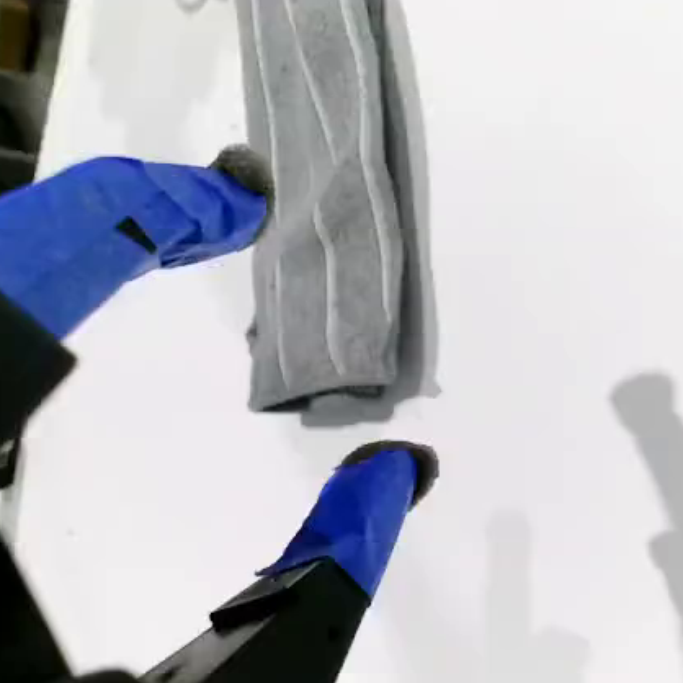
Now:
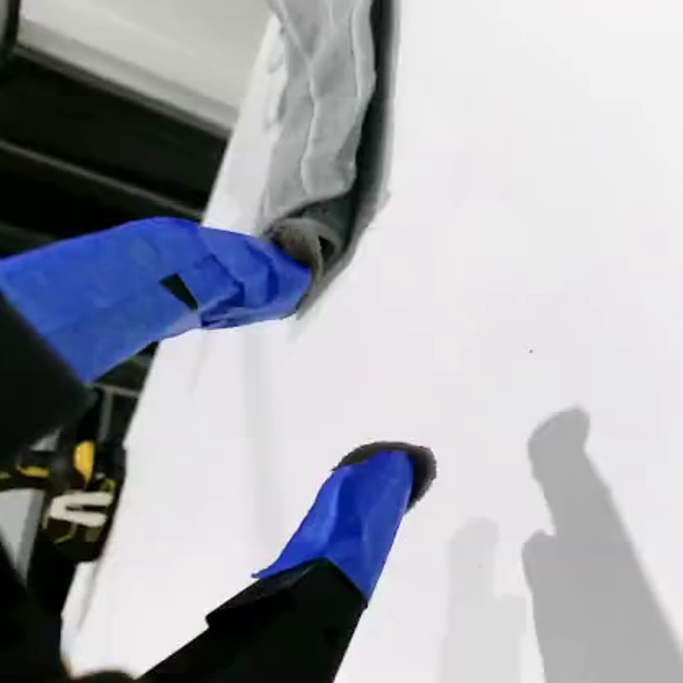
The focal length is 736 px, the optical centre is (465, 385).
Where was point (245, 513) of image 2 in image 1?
[308, 433]
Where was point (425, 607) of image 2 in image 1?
[621, 513]
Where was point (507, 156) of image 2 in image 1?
[648, 80]
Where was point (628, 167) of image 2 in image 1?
out of view
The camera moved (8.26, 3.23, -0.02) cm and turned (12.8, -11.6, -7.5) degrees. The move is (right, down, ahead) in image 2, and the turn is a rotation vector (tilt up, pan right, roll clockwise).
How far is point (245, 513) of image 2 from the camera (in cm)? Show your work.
In image 1: (308, 433)
Lens distortion: small
With the camera's turn undone = (308, 433) rotated by (-12.8, 11.6, 7.5) degrees = (441, 589)
Shift in x = 441 − 245 = 196 px
Pixels from centre = 441 − 465 = -24 px
Depth = (focal length × move right − pixels from centre × move ahead) ÷ shift = (736 × 8.26 − (-24) × (-0.02)) ÷ 196 = (6079.36 − 0.48) ÷ 196 = 6078.88 ÷ 196 = 31.0 cm
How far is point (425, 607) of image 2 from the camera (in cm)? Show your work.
In image 1: (621, 513)
Lens distortion: small
With the camera's turn undone = (621, 513) rotated by (-12.8, 11.6, 7.5) degrees = (772, 741)
Shift in x = 772 − 425 = 347 px
Pixels from centre = 772 − 465 = 307 px
Depth = (focal length × move right − pixels from centre × move ahead) ÷ shift = (736 × 8.26 − 307 × (-0.02)) ÷ 347 = (6079.36 − (-6.14)) ÷ 347 = 6085.5 ÷ 347 = 17.5 cm
